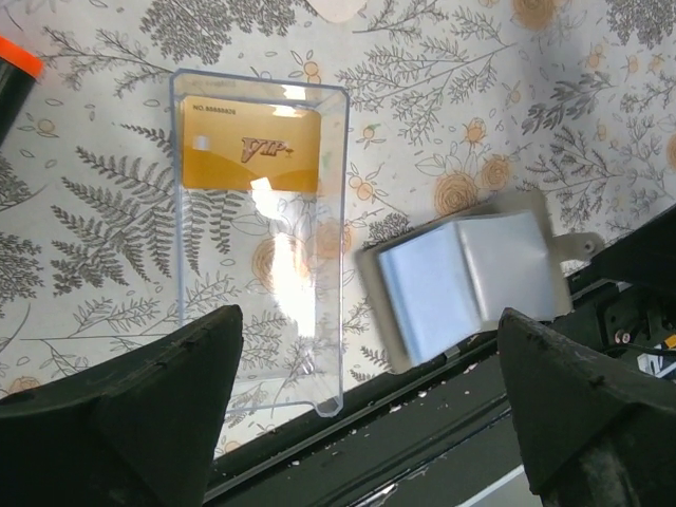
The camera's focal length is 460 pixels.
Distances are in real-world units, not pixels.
Going straight from the spot at (227, 166) to the spot at (443, 341) covers 0.208 m.
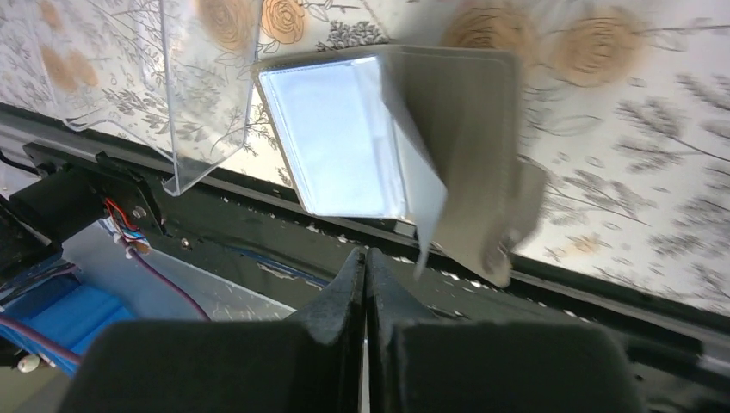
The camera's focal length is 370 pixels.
Going straight from the spot at (399, 257) to the spot at (343, 194) covers 0.067 m.
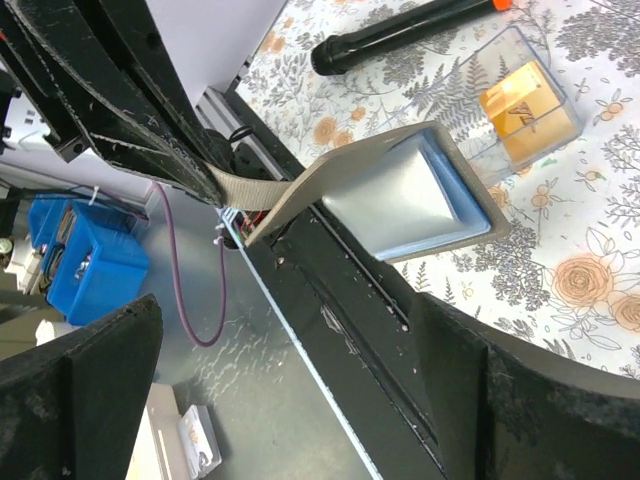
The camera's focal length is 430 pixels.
Going straight from the spot at (308, 451) to the spot at (174, 451) covers 0.236 m.
